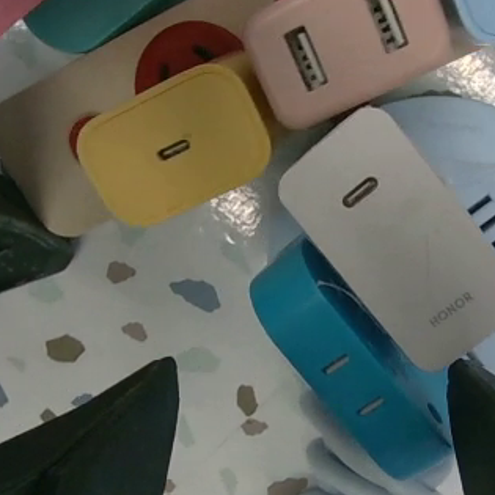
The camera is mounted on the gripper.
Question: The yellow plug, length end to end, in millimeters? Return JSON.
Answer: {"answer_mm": 44}

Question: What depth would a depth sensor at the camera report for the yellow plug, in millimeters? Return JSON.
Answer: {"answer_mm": 138}

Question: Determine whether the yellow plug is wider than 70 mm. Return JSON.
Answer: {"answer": false}

